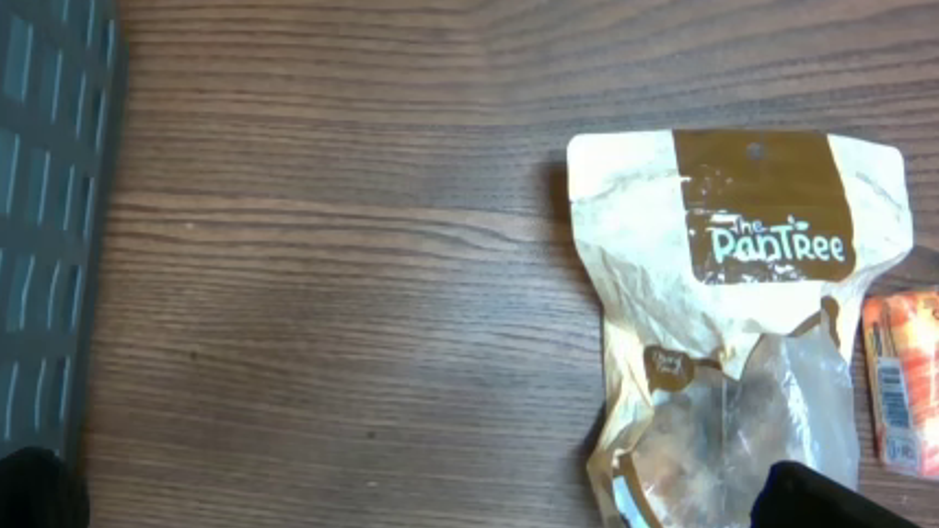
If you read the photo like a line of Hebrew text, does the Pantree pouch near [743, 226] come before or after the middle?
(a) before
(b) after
a
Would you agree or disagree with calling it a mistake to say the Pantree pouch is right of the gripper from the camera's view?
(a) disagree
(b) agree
a
